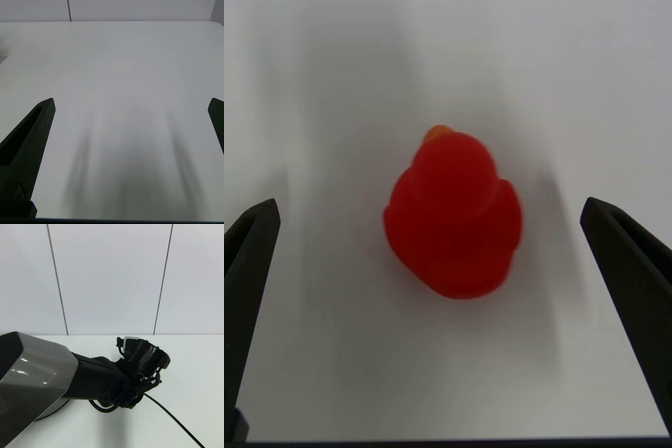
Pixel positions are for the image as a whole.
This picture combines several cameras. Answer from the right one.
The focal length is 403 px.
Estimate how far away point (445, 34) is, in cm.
17.2
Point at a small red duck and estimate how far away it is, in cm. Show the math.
Pixel: (452, 217)
Endpoints: (419, 280), (494, 162)
Size in the image = sqrt((494 - 419)**2 + (280 - 162)**2) = 140 px
Actual size ~ 4.4 cm
Depth = focal length * actual size / size in the image = 403 * 4.4 / 140 = 12.7 cm
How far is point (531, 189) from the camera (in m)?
0.16
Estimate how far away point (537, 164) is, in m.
0.16
